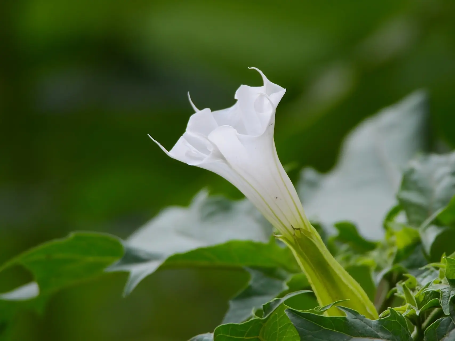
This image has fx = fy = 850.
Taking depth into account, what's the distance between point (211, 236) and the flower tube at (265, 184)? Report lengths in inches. about 4.4 inches
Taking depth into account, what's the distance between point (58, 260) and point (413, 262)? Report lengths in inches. about 5.4 inches
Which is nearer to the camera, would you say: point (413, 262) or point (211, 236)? point (413, 262)
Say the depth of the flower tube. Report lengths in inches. about 9.9 inches
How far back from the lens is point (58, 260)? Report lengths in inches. about 13.0 inches
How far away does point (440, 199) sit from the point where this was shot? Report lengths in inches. about 12.4 inches
